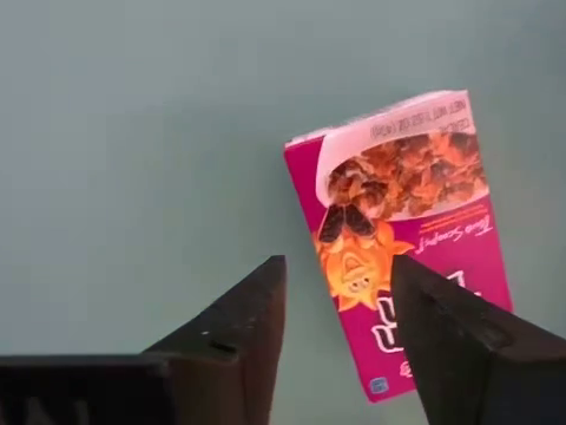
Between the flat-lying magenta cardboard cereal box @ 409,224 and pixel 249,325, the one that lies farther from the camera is the flat-lying magenta cardboard cereal box @ 409,224.
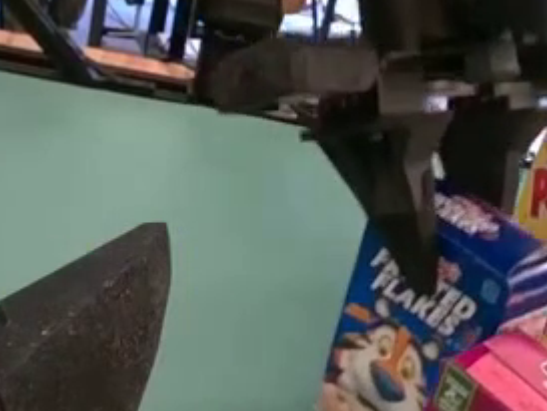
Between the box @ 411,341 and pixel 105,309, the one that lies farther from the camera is the box @ 411,341.
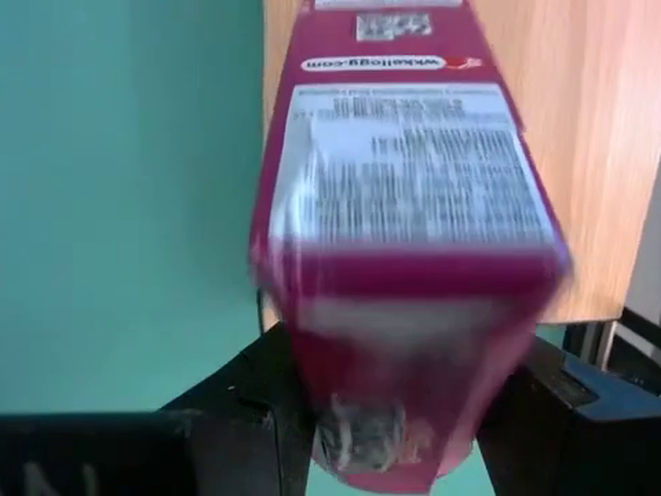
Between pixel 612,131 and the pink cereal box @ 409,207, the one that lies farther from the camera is pixel 612,131.
